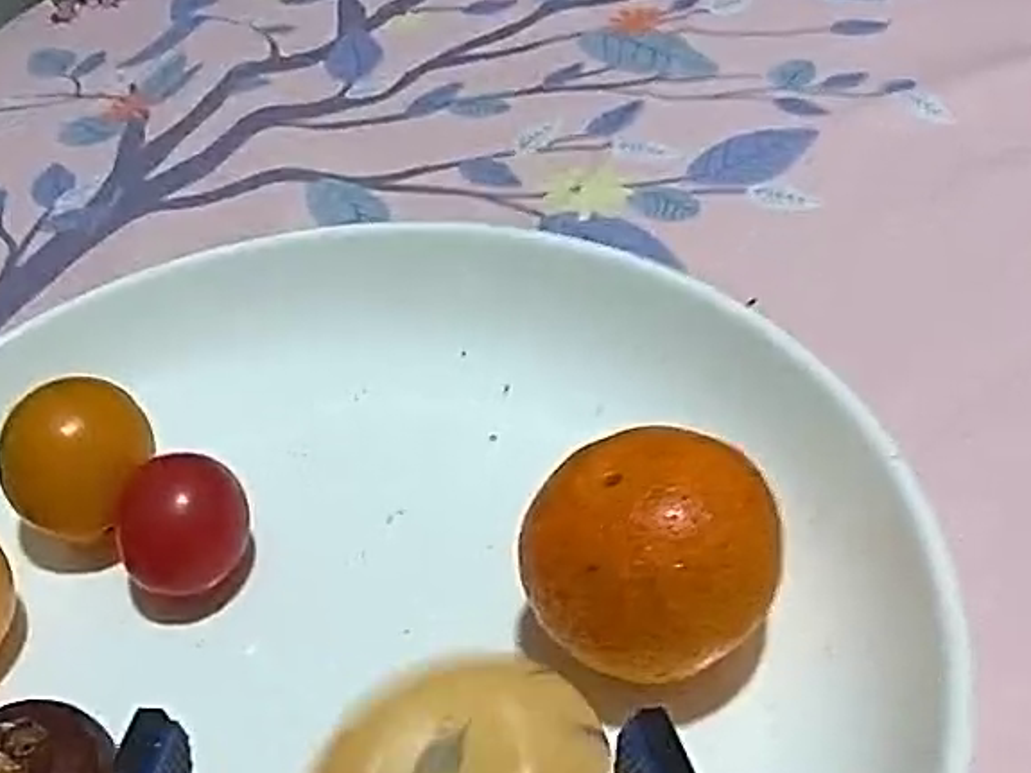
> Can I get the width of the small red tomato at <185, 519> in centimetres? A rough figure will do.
Approximately 3 cm
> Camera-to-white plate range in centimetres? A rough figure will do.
Approximately 28 cm
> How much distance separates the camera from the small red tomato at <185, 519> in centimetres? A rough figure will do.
Approximately 23 cm
